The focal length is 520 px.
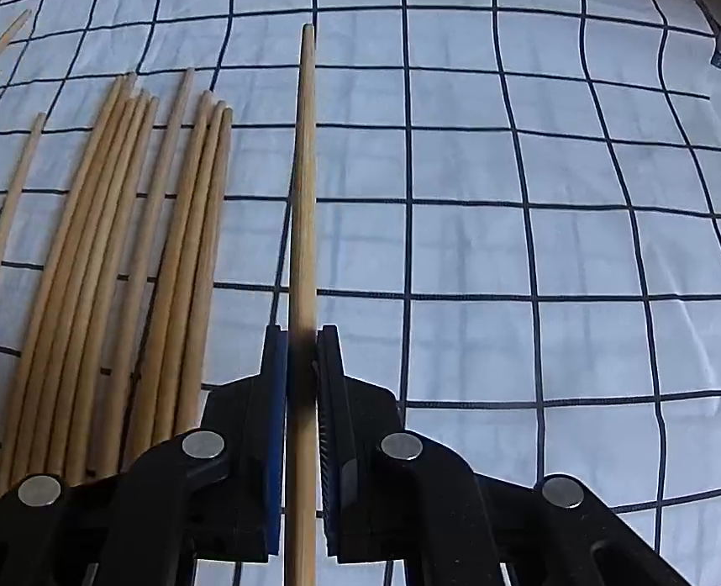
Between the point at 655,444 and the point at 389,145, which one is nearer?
the point at 655,444

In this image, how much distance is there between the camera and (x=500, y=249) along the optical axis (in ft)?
0.626

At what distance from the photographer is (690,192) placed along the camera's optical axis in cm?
19.7

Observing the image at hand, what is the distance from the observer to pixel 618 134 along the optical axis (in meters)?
0.212

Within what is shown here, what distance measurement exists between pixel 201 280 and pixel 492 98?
152 mm

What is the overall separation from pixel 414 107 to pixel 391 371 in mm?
119

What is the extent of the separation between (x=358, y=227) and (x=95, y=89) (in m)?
0.165

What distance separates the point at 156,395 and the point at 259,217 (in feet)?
0.261

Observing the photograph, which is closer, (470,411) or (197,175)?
(470,411)

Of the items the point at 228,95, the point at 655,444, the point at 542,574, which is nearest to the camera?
the point at 542,574

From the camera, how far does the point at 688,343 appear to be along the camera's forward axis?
0.560 feet

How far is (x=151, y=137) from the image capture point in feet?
0.710

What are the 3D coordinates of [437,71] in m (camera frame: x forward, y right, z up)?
(0.229, 0.039, 0.104)

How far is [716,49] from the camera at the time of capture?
228mm

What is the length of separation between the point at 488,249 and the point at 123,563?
0.544 ft

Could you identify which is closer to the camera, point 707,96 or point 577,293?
point 577,293

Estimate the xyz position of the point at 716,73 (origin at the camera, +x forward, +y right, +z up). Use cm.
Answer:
(23.0, 21.4, 11.7)

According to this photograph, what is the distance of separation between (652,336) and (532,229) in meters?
0.064

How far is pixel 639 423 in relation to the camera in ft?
0.528

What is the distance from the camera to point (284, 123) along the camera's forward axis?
8.59 inches

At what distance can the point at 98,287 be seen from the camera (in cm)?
18.2

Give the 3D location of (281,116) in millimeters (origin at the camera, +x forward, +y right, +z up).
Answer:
(220, -34, 79)

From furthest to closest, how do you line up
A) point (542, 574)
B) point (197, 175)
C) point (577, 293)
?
point (197, 175) > point (577, 293) > point (542, 574)
